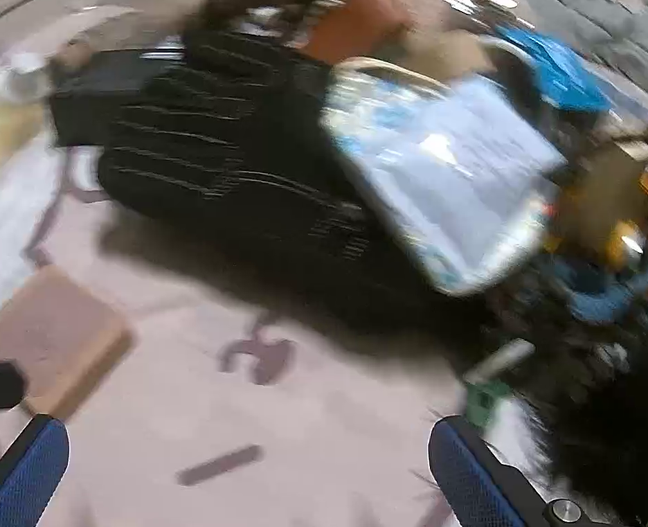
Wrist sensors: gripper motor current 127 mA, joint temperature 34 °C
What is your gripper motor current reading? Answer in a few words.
127 mA

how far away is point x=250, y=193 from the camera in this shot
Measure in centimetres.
Point x=250, y=193 lies at roughly 18.4 centimetres from the camera.

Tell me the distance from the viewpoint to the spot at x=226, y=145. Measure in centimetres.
The spot at x=226, y=145 lies at roughly 19.1 centimetres from the camera.

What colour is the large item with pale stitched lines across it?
Black

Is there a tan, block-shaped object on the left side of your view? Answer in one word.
Yes

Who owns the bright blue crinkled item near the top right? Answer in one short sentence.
I can't tell from the photo who owns it.

